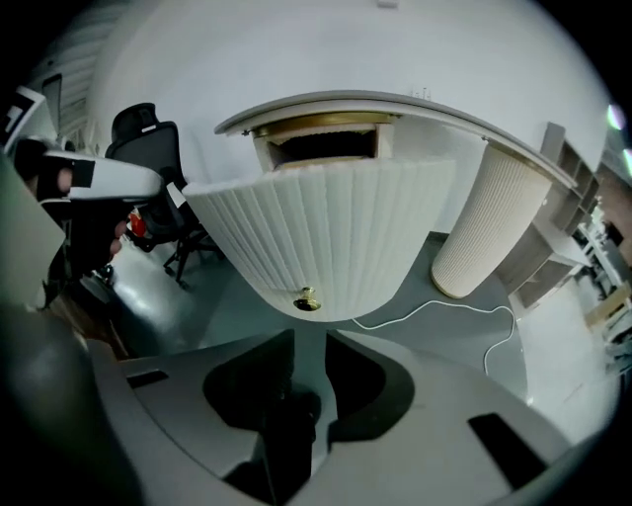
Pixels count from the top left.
Estimate depth: the point at <213, 314>.
Options: 37.1 cm | 79.2 cm
79.2 cm
Can you tell if the point at <208, 148> is more than 31 cm away from the camera?
Options: Yes | No
Yes
Checking: how far is the point at <415, 315> from my camera right now?
Options: 31.6 cm | 121.6 cm | 238.8 cm | 62.0 cm
62.0 cm
Where along the depth axis is the point at <199, 254>, counting from the camera?
Options: 206.3 cm | 118.9 cm
118.9 cm
How far into the scene is the point at <199, 312>, counting from the camera?
Options: 159.7 cm | 113.9 cm | 81.3 cm
81.3 cm
Tell me the distance from the viewpoint to the point at <275, 319>.
Options: 139.1 cm | 72.8 cm
72.8 cm
In the actual world, the point at <213, 314> is how far from the point at <208, 148>?
Options: 158.5 cm | 75.0 cm | 109.0 cm | 230.5 cm
109.0 cm
